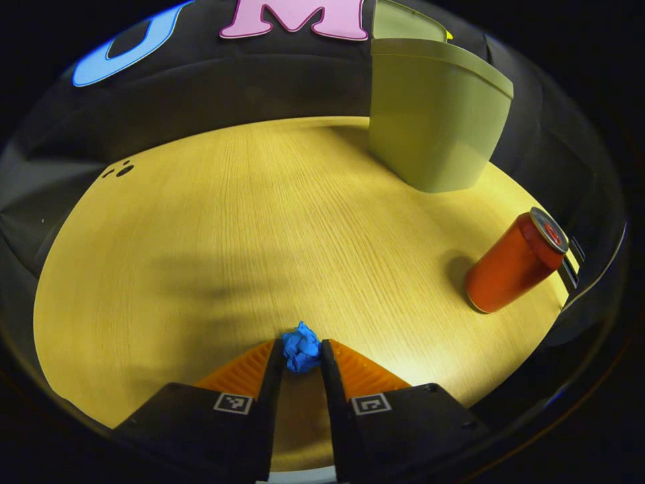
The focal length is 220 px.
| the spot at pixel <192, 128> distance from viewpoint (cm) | 39.8 |
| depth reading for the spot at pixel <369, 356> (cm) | 13.7 |
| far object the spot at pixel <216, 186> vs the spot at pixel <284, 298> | spot at pixel <216, 186> |
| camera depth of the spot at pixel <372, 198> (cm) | 26.1 |
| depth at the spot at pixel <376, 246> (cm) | 20.9 |
